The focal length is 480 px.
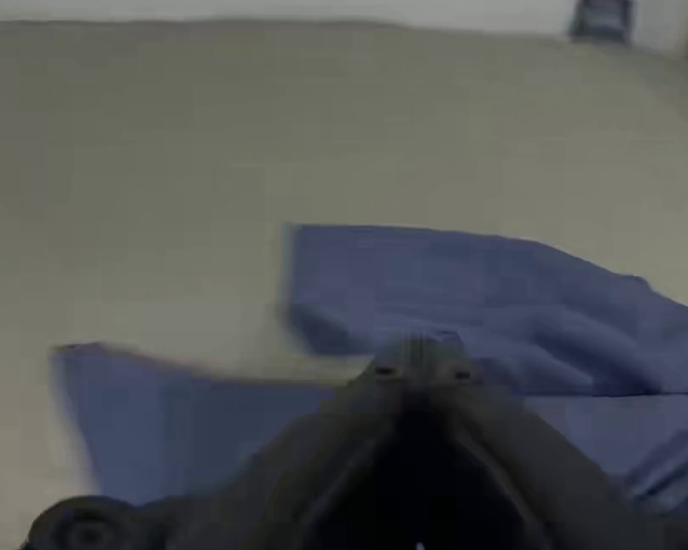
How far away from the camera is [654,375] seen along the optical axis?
1.216 feet

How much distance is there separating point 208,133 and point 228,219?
0.164 metres

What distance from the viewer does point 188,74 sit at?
689 mm

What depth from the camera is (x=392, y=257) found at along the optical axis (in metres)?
0.461

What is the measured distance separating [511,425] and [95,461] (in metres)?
0.331

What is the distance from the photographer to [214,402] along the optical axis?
1.171ft

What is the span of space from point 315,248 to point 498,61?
0.596 m

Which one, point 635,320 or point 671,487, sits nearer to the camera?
point 671,487

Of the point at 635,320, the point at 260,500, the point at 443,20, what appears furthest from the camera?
the point at 443,20

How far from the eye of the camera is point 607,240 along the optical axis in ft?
1.625

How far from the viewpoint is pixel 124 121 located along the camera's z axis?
58.6 cm

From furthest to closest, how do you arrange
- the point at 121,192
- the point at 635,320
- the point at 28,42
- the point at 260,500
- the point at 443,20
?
1. the point at 443,20
2. the point at 28,42
3. the point at 121,192
4. the point at 635,320
5. the point at 260,500

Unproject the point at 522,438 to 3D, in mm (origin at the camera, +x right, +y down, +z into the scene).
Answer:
(29, 30, 79)

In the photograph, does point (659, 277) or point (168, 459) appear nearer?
point (168, 459)

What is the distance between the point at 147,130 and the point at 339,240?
30.3 centimetres

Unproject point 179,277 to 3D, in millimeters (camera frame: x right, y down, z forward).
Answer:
(-148, 8, 430)

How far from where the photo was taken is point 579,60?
860 millimetres

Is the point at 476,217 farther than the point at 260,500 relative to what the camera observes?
Yes

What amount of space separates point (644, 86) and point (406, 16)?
0.537 metres

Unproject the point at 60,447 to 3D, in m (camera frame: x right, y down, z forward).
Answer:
(-0.210, 0.139, 0.318)

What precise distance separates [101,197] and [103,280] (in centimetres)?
11.9

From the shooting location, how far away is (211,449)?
1.089 feet

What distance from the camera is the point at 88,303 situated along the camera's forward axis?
40.0cm
